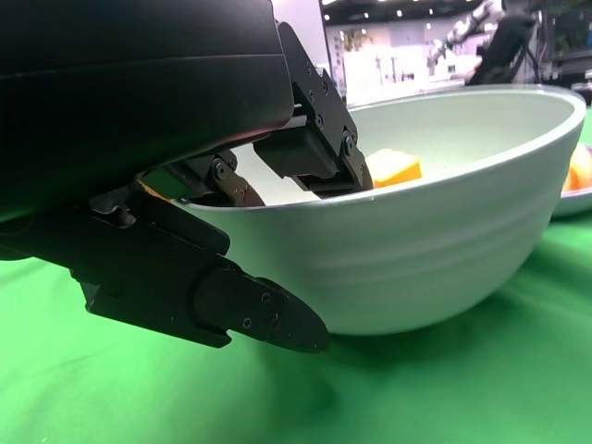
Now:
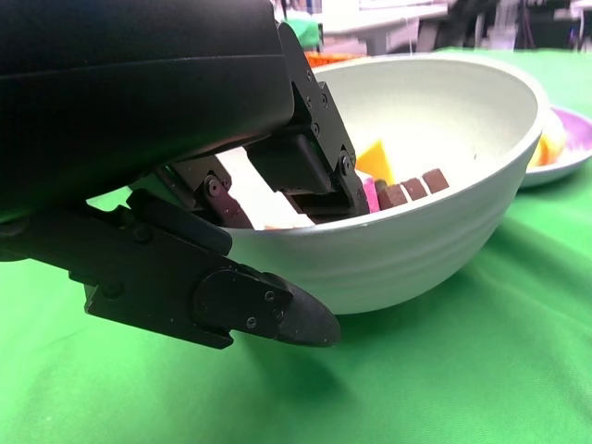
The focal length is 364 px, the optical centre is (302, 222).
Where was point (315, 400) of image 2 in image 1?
[333, 423]
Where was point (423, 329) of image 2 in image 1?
[455, 351]
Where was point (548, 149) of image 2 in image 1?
[580, 177]
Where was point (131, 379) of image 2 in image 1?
[135, 401]
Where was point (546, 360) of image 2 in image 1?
out of view
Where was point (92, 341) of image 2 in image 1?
[101, 365]
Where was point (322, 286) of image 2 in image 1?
[338, 288]
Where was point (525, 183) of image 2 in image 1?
[559, 210]
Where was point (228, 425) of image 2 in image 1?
out of view
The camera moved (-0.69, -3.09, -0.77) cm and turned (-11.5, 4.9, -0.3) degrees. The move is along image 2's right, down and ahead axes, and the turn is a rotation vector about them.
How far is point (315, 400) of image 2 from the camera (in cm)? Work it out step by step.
Same point in image 1: (333, 423)
Lens distortion: small
Without the rotation = (333, 423) rotated by (11.5, -4.9, 0.3) degrees = (300, 336)
Disparity in y = 336 - 400 = -64 px
Pixels from centre = 336 - 222 = 114 px
Depth = (focal length * move down - pixels from centre * move ahead) / disparity = (364 * (-3.09) - 114 * (-0.77)) / (-64) = (-1124.76 - (-87.78)) / (-64) = -1036.98 / (-64) = 16.2 cm
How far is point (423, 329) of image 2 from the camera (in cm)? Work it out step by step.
Same point in image 1: (455, 351)
Lens distortion: small
Without the rotation = (455, 351) rotated by (11.5, -4.9, 0.3) degrees = (413, 271)
Disparity in y = 271 - 329 = -58 px
Pixels from centre = 271 - 222 = 49 px
Depth = (focal length * move down - pixels from centre * move ahead) / disparity = (364 * (-3.09) - 49 * (-0.77)) / (-58) = (-1124.76 - (-37.73)) / (-58) = -1087.03 / (-58) = 18.7 cm
